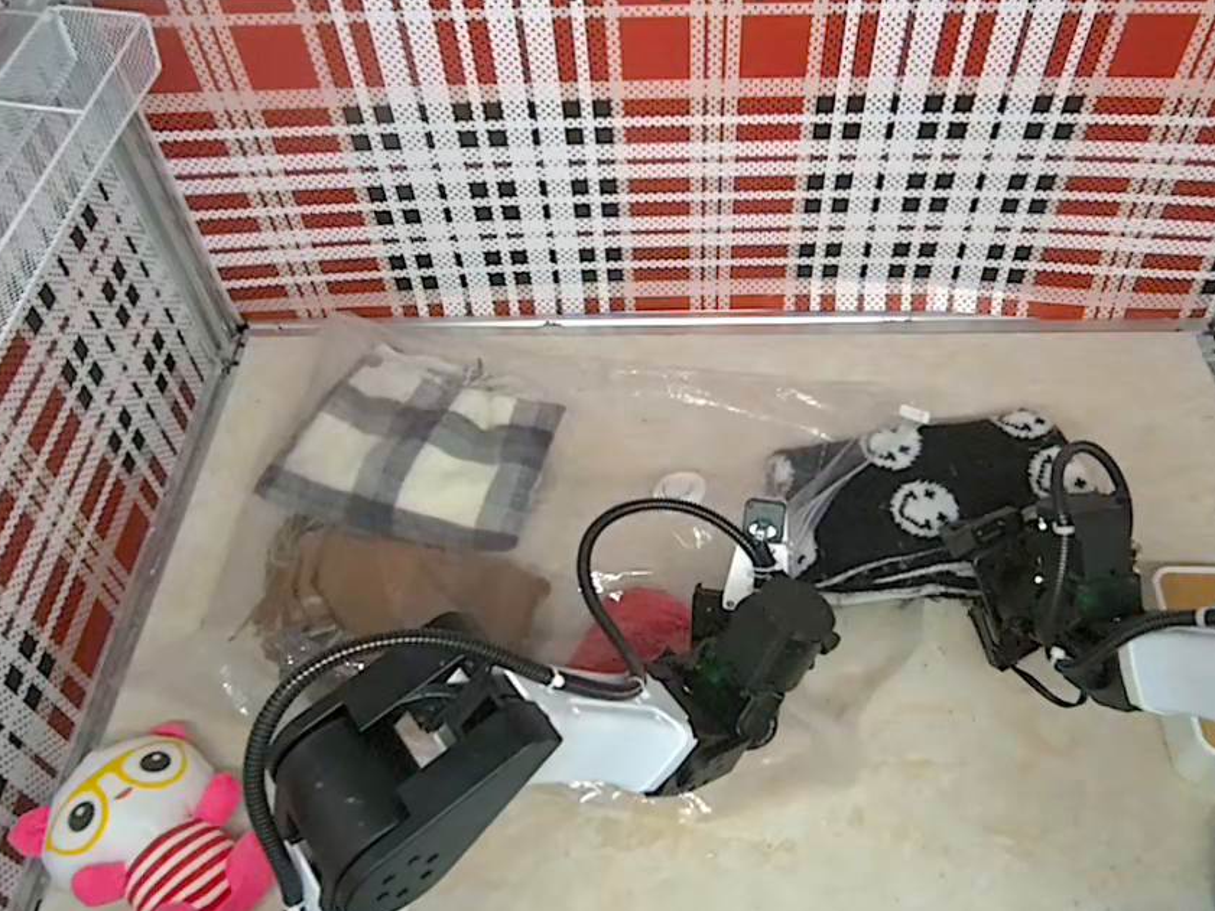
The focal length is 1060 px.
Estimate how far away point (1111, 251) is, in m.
1.21
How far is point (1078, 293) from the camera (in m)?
1.26
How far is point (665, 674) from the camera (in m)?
0.72
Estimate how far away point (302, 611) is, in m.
0.93
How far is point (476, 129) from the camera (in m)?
1.08
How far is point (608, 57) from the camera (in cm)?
102.0
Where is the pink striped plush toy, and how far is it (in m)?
(140, 823), 0.790 m
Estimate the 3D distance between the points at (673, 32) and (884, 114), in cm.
23.6
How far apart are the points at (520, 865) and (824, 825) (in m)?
0.25
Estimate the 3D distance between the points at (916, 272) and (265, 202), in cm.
74.1
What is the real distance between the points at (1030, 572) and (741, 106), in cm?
54.0
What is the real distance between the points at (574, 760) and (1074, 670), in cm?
35.9
